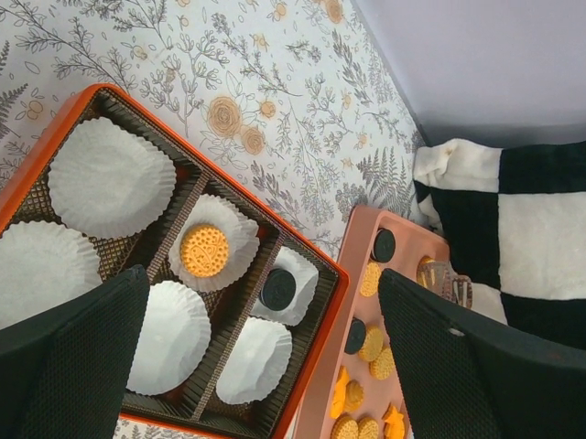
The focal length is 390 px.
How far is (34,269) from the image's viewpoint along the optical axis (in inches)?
10.82

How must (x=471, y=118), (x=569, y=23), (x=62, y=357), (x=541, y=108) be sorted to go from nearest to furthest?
(x=62, y=357) < (x=569, y=23) < (x=541, y=108) < (x=471, y=118)

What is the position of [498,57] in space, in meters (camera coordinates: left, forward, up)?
(-0.253, 0.498, 0.200)

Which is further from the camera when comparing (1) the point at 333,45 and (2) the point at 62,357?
(1) the point at 333,45

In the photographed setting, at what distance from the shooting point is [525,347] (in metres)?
0.08

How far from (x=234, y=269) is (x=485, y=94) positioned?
0.43m

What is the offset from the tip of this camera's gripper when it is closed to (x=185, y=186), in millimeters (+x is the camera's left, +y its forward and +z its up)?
(79, 175, 48)

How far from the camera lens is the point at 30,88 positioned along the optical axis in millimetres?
267

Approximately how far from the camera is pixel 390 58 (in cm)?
55.9

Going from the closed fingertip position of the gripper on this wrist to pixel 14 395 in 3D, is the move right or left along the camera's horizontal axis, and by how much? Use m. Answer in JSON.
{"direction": "left", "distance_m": 0.039}

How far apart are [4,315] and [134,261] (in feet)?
0.31

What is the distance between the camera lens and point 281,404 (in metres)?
0.41

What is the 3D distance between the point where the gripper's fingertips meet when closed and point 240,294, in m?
0.23

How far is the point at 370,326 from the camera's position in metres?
0.54

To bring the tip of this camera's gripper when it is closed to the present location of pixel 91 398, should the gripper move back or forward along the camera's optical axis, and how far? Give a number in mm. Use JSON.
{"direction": "back", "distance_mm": 51}

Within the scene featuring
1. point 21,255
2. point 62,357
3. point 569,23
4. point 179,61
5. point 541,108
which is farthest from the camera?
point 541,108

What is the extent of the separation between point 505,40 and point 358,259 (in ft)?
1.02

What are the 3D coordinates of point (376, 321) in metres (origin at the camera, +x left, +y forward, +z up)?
(-0.117, 0.558, -0.143)

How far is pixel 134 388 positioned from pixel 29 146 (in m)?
0.21

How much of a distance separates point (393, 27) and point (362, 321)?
15.23 inches

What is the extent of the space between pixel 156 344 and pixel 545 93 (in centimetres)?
54.6

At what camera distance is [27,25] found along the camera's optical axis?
26.2cm

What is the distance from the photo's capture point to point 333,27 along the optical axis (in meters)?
0.48

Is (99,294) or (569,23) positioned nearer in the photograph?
(99,294)

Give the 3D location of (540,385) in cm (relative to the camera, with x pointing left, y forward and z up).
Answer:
(-3.9, 6.3, -2.6)

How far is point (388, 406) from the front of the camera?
599mm

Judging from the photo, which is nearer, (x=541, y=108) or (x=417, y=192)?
(x=541, y=108)
